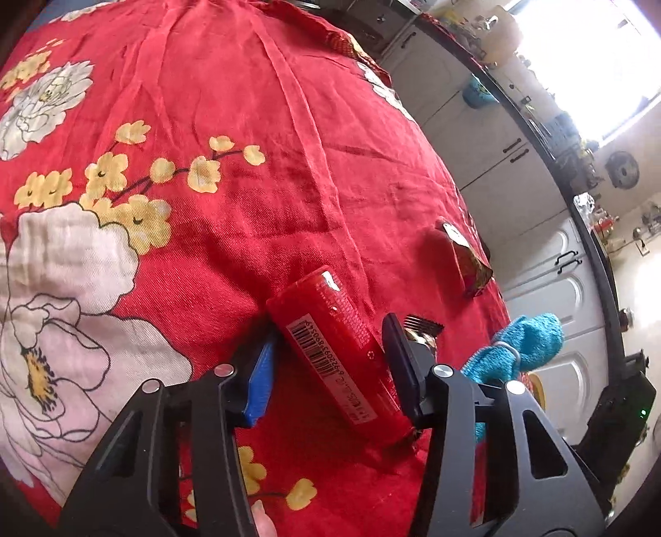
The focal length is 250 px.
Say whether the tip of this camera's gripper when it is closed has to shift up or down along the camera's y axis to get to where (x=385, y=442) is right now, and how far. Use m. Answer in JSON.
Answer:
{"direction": "down", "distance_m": 0.051}

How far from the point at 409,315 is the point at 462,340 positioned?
0.215 ft

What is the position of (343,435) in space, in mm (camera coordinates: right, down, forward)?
(7, 85, 105)

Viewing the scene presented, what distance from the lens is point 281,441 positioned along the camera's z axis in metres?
0.09

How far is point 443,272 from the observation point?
18.9 centimetres

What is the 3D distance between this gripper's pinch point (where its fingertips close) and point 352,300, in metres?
0.02

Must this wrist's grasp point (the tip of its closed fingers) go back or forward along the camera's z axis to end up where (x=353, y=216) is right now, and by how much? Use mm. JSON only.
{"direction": "forward", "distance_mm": 27}

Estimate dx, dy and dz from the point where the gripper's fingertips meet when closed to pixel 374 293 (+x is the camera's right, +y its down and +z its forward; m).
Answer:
(0.026, -0.017, 0.016)

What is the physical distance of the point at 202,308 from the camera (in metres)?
0.10

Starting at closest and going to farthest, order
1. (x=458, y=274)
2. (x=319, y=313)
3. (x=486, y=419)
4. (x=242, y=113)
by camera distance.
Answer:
(x=486, y=419) → (x=319, y=313) → (x=242, y=113) → (x=458, y=274)

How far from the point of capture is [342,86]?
226 mm

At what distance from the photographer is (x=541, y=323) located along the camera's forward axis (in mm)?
171

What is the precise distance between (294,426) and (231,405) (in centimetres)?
4.5

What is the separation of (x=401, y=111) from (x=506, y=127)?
3.609 feet

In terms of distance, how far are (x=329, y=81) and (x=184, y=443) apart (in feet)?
1.01

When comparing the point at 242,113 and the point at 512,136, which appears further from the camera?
the point at 512,136

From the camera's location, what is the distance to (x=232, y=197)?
0.394ft

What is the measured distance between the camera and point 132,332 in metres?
0.07

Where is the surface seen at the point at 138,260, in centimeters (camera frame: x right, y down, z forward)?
(-8.2, -0.1, 8.6)

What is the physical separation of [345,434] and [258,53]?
0.32m

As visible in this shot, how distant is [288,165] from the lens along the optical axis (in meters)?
0.14

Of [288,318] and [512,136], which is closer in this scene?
[288,318]

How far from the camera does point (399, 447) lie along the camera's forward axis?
11.5cm

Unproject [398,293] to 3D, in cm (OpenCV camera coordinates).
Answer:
(4.3, 1.9, 15.6)

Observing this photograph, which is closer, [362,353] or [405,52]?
[362,353]

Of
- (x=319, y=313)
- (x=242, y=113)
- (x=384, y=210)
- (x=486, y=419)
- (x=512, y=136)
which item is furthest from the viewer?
(x=512, y=136)

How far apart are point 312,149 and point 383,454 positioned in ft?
0.64
